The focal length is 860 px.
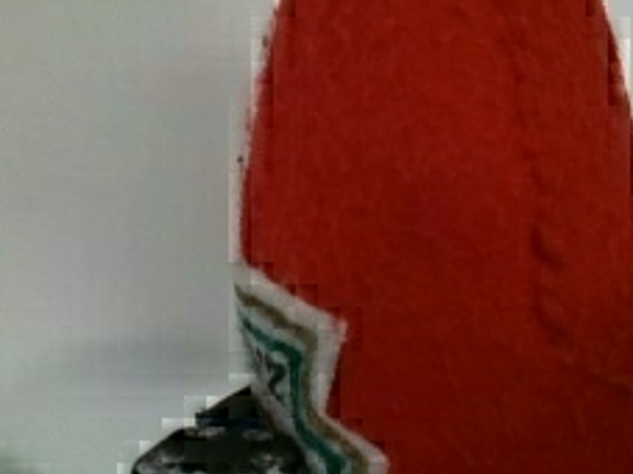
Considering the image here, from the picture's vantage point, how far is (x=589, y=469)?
0.469ft

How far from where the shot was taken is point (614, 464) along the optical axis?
14.4cm

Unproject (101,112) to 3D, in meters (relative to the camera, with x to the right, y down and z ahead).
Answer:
(-0.066, -0.038, 0.260)

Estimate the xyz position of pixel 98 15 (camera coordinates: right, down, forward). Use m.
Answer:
(-0.067, -0.069, 0.264)

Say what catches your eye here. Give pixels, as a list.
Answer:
- ketchup (464, 274)

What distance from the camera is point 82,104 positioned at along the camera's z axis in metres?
0.260

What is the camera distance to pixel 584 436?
14.3 centimetres

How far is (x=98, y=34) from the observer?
263 mm

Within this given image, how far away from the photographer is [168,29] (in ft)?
0.868

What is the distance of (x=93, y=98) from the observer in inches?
10.23

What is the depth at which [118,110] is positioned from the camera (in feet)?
0.853
